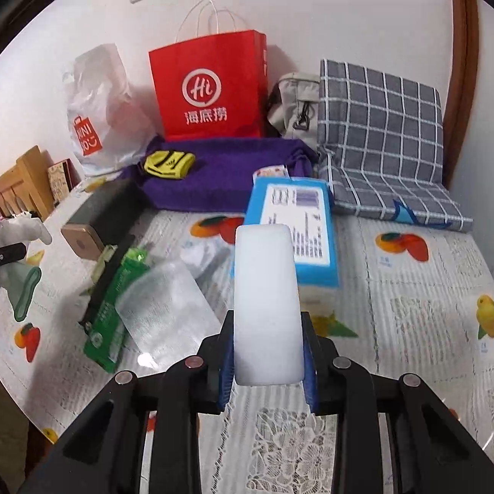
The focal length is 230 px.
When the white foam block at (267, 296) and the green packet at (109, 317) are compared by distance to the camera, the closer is the white foam block.
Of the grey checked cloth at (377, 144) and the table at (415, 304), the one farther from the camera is the grey checked cloth.
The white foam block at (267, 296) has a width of 2.8 cm.
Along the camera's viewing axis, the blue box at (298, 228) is 21.7 cm out.
